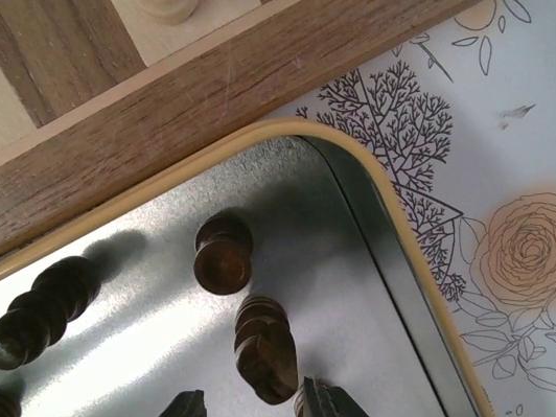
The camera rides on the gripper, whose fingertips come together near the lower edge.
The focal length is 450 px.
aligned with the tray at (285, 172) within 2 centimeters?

no

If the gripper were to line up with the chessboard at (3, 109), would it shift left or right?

The chessboard at (3, 109) is positioned to the gripper's left.

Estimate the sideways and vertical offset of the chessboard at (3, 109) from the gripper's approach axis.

To center the chessboard at (3, 109) on the tool axis, the gripper moves 6.2 centimeters to the left and 5.8 centimeters up.

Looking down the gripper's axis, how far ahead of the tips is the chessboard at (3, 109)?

The fingertips would draw even with the chessboard at (3, 109) after a forward move of 3.5 centimeters.

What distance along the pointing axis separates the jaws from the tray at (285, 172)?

Projected onto the approach axis, the distance from the fingertips to the tray at (285, 172) comes to 5.7 centimeters.

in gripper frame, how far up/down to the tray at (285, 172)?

The up/down move of the end effector in its own frame that lines it up with the tray at (285, 172) is 3.7 centimeters up.

